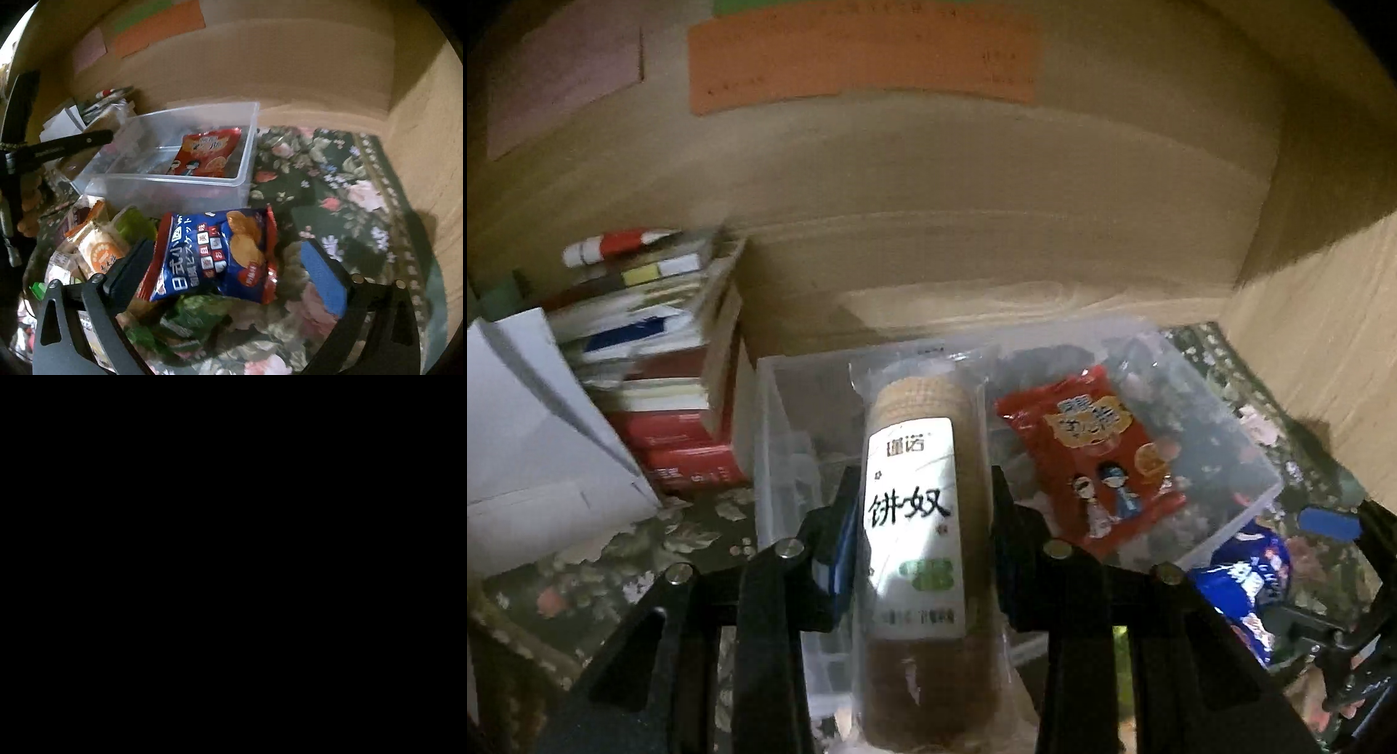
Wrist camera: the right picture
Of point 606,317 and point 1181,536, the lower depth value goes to point 606,317.
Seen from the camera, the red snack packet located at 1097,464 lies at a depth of twenty centimetres.
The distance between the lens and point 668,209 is seventeen centimetres.
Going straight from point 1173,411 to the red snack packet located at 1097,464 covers eleven centimetres.
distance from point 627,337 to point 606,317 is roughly two centimetres
